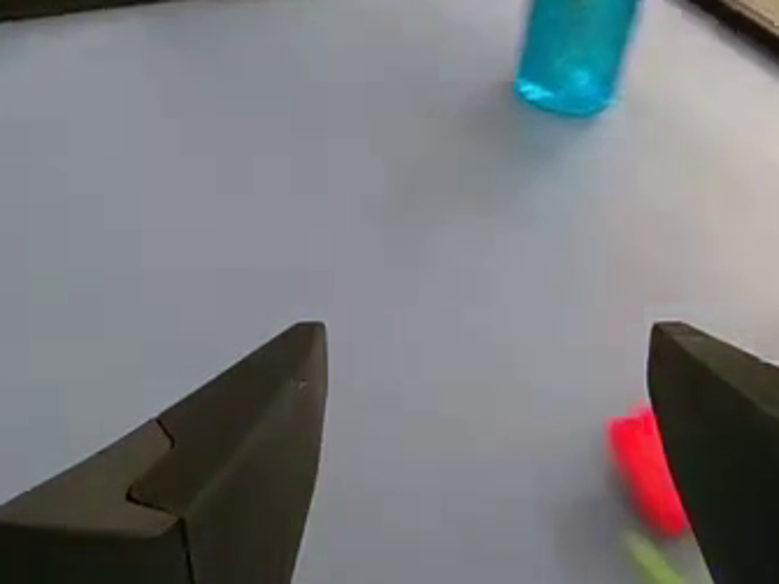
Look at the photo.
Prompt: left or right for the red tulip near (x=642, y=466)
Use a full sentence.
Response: The lateral correction needed for the red tulip near (x=642, y=466) is to the right.

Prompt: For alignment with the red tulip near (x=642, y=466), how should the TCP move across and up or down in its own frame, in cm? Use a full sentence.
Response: In gripper coordinates, pointing the fingers straight at the red tulip near (x=642, y=466) calls for a shift of 5.9cm right and 10.6cm down.

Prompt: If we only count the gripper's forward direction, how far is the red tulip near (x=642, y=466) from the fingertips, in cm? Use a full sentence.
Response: Depth-wise, along the approach, the red tulip near (x=642, y=466) lies in front of the fingers by 11.3cm.

